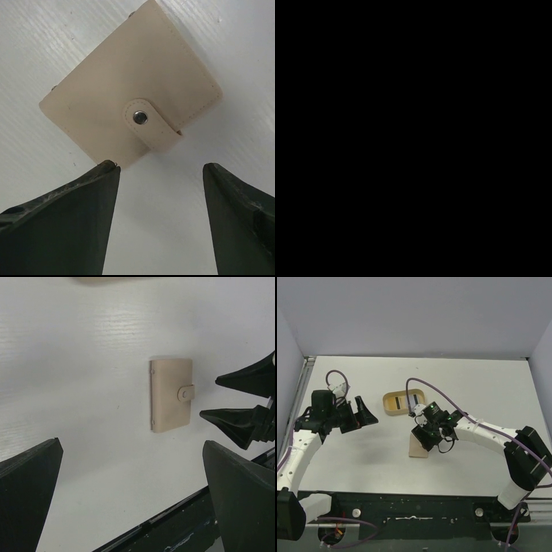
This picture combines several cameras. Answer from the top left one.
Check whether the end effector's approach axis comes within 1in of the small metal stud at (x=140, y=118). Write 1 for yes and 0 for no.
1
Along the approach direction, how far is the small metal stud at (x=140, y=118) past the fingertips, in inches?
Approximately 1.4in.
